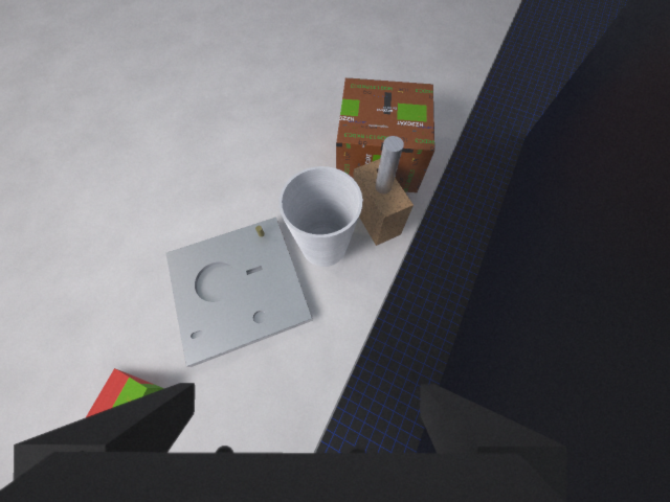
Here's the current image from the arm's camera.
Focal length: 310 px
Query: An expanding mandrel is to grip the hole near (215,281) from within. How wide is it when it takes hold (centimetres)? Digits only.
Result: 5
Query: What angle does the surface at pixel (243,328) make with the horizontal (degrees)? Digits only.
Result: 0
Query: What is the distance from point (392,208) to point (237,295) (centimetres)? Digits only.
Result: 21
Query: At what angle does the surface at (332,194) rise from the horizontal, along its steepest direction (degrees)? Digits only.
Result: 83
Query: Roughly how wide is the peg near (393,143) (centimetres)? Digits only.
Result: 2
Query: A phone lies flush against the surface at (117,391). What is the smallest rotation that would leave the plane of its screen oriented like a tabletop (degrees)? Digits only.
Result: 28
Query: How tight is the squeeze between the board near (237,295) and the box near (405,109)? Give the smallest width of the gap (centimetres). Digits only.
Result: 10
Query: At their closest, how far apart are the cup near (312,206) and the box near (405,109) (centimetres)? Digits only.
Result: 6
